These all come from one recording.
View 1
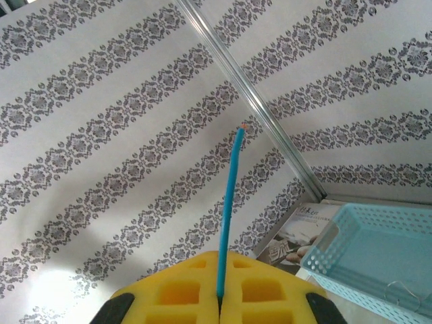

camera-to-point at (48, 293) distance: 64cm
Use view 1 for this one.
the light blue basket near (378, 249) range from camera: 59cm
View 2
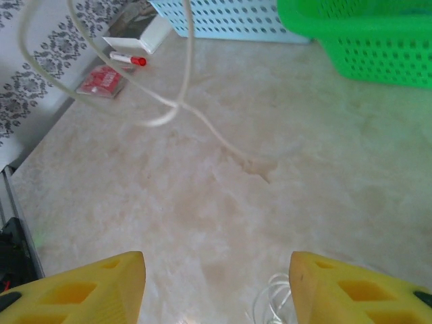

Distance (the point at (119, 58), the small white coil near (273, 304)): 55cm
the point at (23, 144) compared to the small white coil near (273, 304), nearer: the small white coil near (273, 304)
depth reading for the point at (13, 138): 61cm
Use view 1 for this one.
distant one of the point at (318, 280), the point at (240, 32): the point at (240, 32)
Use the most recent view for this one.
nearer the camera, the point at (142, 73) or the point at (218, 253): the point at (218, 253)
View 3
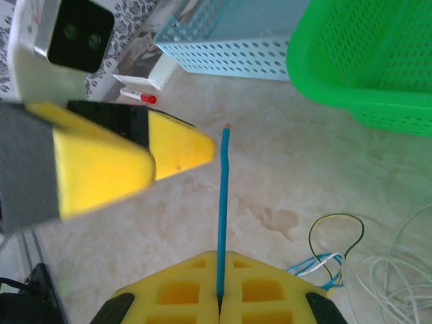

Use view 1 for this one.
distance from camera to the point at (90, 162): 68cm
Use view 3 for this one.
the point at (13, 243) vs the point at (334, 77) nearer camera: the point at (334, 77)
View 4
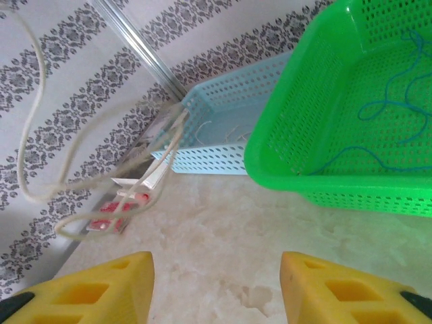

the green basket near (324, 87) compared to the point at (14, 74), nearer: the green basket near (324, 87)
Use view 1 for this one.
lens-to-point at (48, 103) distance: 64cm
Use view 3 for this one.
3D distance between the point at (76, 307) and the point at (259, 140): 35cm
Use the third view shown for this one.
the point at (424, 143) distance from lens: 22cm
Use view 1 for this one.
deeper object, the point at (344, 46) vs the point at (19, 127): the point at (19, 127)
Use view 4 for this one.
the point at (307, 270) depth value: 7cm
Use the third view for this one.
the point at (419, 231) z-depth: 20cm
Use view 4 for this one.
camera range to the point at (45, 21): 63cm
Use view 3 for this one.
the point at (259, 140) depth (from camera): 33cm
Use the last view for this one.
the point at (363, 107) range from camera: 37cm
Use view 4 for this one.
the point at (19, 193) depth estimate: 61cm
